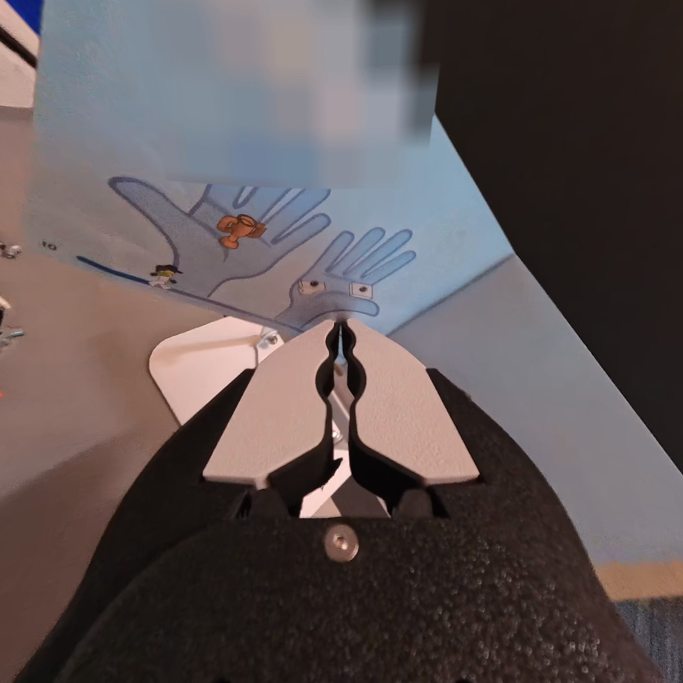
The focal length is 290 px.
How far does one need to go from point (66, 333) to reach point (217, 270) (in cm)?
23.8

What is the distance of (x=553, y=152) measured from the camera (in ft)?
0.372

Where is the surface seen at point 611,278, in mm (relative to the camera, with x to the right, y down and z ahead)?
(106, -25, 112)

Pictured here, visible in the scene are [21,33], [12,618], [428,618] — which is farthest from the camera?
[12,618]

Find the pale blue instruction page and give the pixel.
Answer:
(258, 155)

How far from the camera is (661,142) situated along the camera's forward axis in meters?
0.101

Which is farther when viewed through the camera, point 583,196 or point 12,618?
point 12,618

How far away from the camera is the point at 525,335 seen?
0.410 feet

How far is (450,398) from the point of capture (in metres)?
0.084

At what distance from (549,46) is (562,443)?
0.160 metres

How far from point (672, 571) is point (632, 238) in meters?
0.144

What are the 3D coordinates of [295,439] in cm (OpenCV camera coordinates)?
(-1.1, 2.5, 7.2)

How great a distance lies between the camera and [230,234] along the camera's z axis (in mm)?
98

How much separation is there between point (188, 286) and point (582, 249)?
0.160 metres

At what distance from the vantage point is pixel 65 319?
0.834 feet

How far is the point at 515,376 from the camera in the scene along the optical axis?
13.0 cm

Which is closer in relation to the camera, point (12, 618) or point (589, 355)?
point (589, 355)

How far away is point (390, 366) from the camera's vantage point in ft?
0.319
